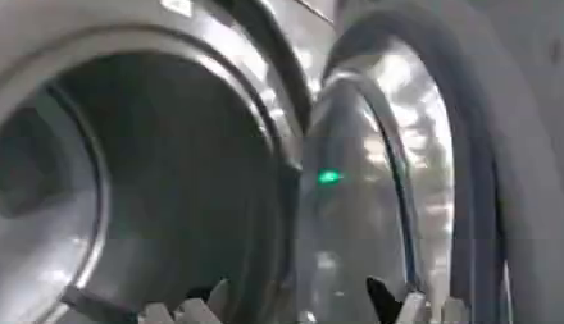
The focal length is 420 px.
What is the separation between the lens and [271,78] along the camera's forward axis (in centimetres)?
51.3

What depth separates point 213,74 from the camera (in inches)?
18.19

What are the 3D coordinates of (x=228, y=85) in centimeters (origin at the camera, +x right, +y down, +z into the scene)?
(-5.9, -8.5, 47.7)

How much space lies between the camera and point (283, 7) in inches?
22.13

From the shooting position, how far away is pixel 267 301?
22.22 inches

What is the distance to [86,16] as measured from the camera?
0.330 m

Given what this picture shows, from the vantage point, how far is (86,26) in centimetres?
33.2

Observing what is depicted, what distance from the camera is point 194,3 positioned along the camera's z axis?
41.8cm

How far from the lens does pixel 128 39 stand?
0.371 m

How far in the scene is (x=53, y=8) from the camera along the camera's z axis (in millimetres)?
308
